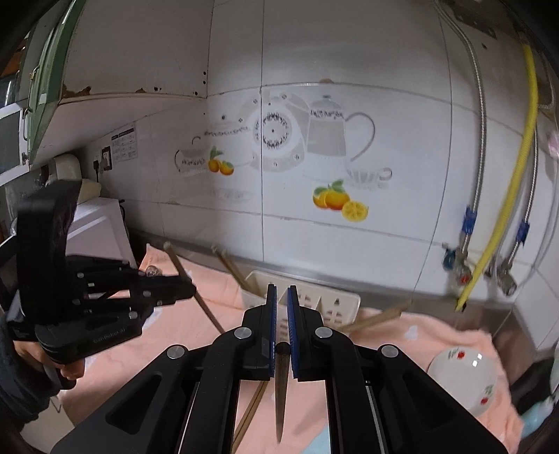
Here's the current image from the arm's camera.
- Between the spot at (350, 101) and the spot at (312, 157), what's the distance in mm? Roughly is fine. Leave out the unit.
= 118
- distance camera the spot at (438, 326)
Give it in mm. Roughly is fine. Leave out the unit.
= 325
- Say the depth of the spot at (398, 73). Give it in mm. Roughly is fine. Leave out the unit.
= 224
- Is the spot at (312, 157) nearer the camera than the spot at (298, 322) is?
= Nope
- How far are the spot at (398, 73) and the spot at (386, 243) from each other in mm? Roughly is fine. Leave out the unit.
= 298
- The spot at (386, 243): how much farther than the spot at (350, 101) in mm? Roughly is fine. Leave out the unit.
= 77
